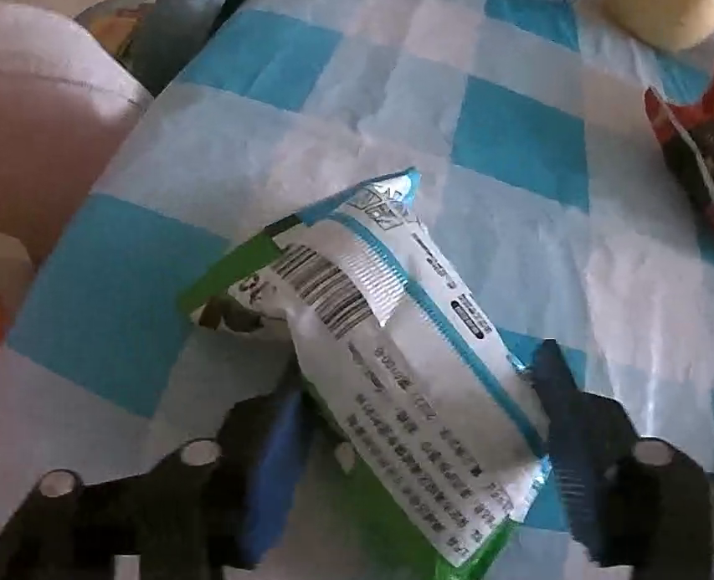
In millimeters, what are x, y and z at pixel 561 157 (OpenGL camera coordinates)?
(80, 51, -185)

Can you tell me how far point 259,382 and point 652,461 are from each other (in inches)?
3.62

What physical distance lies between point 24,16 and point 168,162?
0.339 ft

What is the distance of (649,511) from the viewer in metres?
0.063

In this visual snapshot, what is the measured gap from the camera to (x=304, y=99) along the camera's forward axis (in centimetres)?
17.6

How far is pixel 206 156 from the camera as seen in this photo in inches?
6.20

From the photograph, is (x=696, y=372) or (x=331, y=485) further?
(x=696, y=372)

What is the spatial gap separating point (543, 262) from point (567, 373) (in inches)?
2.60

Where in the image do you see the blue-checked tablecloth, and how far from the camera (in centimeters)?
(436, 81), 19.4 centimeters

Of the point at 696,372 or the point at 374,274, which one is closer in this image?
the point at 374,274

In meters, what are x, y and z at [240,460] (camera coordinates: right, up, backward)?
(-0.020, -0.029, -0.081)

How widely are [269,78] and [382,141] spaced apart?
2.00 inches

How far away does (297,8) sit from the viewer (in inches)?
8.00

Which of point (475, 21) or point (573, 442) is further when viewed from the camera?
point (475, 21)

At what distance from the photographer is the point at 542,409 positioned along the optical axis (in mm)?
101

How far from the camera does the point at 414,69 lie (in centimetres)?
19.5

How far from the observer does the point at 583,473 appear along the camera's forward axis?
7.8 centimetres

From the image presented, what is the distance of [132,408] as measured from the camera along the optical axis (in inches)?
4.68
